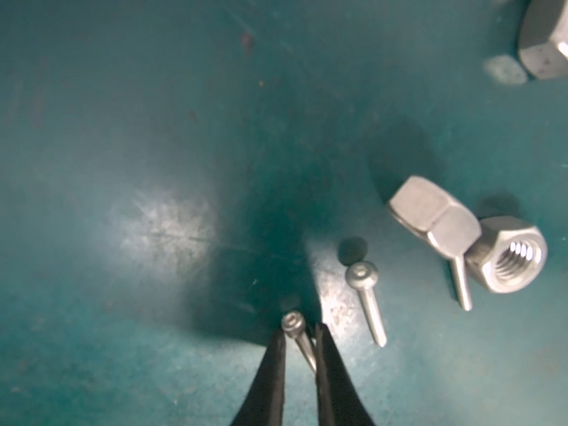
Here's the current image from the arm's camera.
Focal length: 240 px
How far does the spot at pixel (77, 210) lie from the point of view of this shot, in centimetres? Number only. 7.6
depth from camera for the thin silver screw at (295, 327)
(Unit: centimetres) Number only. 8.9
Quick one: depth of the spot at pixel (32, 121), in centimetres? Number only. 6.8
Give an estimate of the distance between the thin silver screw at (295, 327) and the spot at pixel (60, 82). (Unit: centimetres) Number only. 9.8
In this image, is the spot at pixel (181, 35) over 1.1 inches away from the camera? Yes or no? yes
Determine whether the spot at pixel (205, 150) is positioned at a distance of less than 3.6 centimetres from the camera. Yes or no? no
